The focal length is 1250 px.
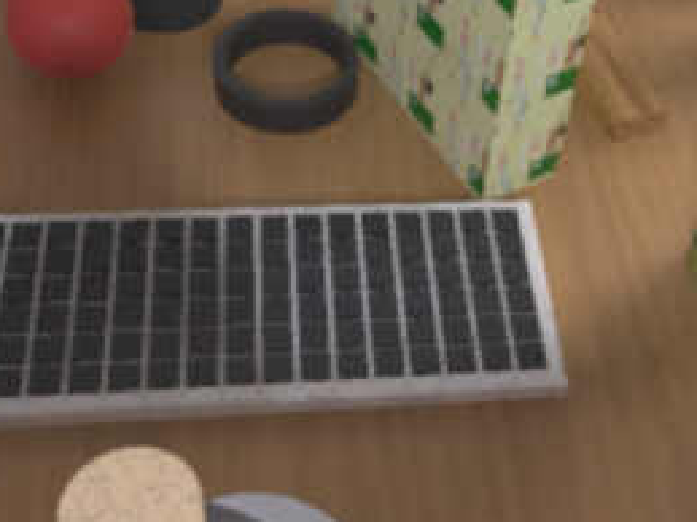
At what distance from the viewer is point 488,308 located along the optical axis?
683 mm

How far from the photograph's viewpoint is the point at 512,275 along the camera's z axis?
2.287 feet

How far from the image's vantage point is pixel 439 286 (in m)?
0.694

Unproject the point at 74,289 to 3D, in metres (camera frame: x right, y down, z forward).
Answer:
(-0.144, 0.014, 0.687)

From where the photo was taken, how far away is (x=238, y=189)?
0.753m

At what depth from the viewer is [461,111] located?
72.8cm

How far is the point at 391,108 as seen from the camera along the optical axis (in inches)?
31.51

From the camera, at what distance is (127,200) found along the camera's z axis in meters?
0.745

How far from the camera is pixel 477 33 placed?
26.59 inches

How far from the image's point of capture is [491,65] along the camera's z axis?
0.675m
